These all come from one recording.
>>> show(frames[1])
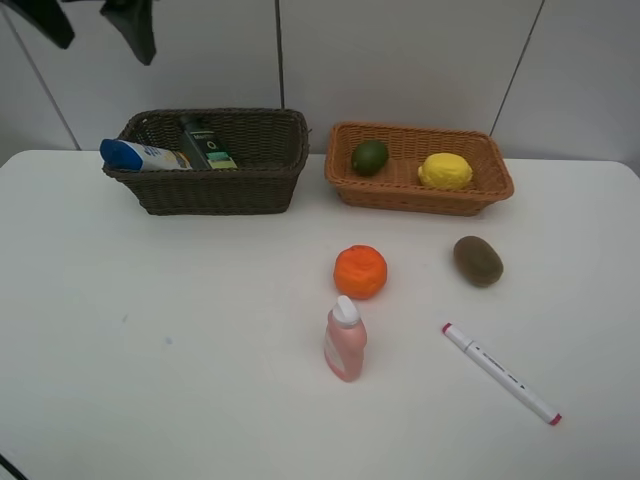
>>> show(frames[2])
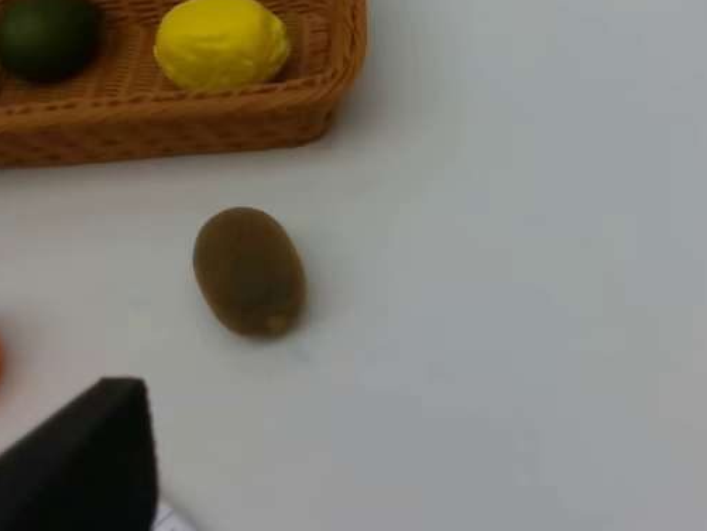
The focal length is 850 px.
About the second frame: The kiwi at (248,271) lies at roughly 17.0 in from the camera.
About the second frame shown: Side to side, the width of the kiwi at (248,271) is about 2.1 in.
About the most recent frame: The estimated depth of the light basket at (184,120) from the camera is 19.8 in.
